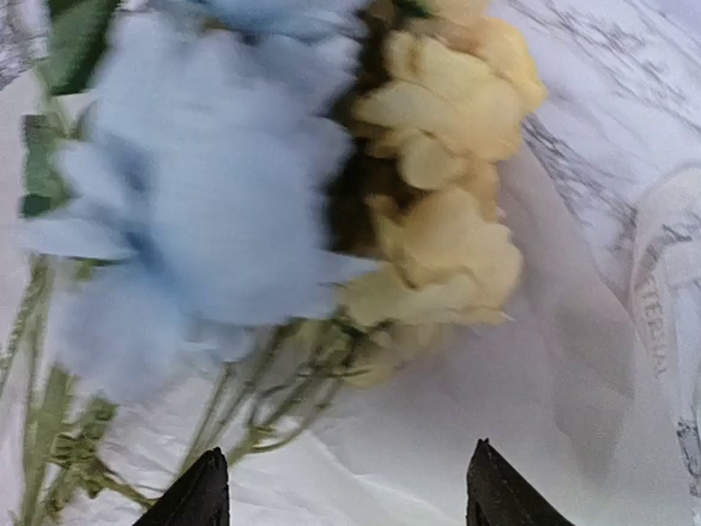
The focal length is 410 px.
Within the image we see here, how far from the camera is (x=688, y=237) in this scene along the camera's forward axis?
209 mm

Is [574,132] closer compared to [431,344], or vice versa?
[431,344]

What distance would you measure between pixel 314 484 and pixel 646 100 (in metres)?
0.319

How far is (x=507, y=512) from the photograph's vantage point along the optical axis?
6.8 cm

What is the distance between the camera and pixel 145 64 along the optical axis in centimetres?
9.3

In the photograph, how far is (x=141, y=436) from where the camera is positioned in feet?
0.537

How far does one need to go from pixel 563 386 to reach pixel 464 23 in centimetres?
17.2

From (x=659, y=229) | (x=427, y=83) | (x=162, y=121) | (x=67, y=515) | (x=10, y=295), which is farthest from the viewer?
(x=659, y=229)

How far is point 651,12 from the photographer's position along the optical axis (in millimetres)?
255

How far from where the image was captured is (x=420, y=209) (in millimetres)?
131

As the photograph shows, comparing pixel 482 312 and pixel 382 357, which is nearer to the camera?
pixel 482 312

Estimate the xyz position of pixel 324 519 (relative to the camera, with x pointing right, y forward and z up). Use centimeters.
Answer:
(-1.2, 16.3, -11.6)

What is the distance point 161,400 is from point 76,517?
87mm

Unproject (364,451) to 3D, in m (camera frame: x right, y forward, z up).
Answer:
(0.007, 0.171, -0.083)

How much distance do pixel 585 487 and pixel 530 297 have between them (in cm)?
10.9

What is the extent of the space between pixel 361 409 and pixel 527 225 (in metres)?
0.121

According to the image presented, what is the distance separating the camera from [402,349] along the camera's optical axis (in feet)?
0.547

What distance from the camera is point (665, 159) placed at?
219mm

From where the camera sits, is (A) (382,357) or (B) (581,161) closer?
(A) (382,357)

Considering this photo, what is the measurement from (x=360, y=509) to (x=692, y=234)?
0.858 feet

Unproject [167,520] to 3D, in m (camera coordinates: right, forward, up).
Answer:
(-0.033, 0.061, -0.047)

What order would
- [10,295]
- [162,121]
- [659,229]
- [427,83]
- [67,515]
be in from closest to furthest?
[162,121], [427,83], [67,515], [10,295], [659,229]

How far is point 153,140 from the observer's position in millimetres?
95
